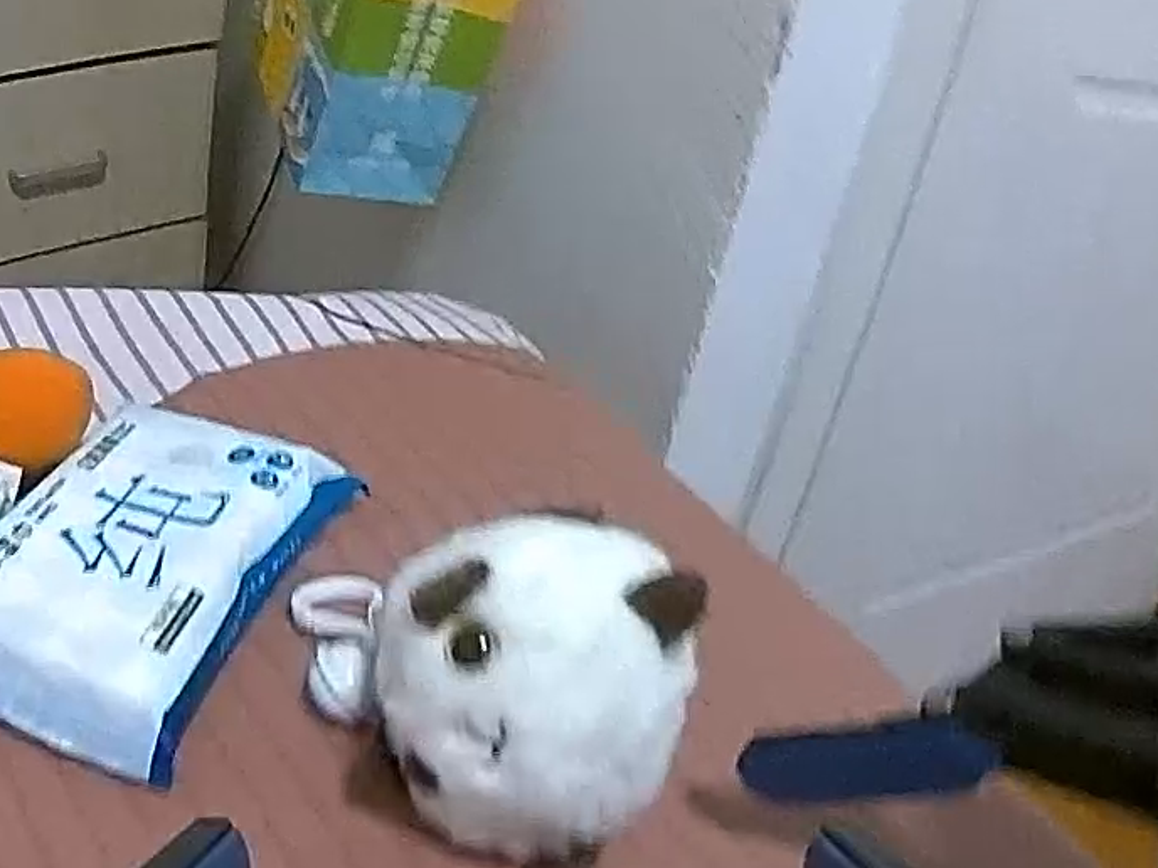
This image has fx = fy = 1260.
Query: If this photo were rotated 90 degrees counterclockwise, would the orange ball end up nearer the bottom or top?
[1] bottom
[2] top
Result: 1
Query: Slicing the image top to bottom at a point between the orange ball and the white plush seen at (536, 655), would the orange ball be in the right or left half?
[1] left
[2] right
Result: 1
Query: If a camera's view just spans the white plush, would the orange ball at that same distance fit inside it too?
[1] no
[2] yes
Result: 2
